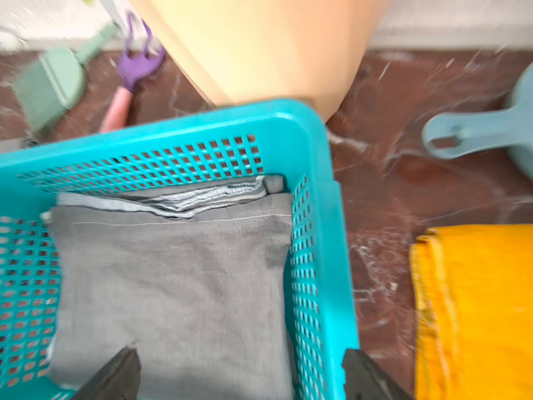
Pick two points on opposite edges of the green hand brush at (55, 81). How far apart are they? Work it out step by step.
Physical size ≈ 20.0 cm
Endpoints: (23, 111), (116, 27)
Size in the image = √((116 − 23)² + (111 − 27)²) = 125 px
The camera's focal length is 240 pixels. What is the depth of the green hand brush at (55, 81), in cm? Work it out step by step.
Depth = focal length × physical size ÷ size in the image = 240 × 20.0 ÷ 125 = 38.4 cm
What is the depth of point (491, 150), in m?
0.229
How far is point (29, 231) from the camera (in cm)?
29.0
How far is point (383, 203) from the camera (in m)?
0.244
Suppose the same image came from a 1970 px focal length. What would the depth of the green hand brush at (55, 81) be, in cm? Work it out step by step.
Depth = focal length × physical size ÷ size in the image = 1970 × 20.0 ÷ 125 = 315.2 cm
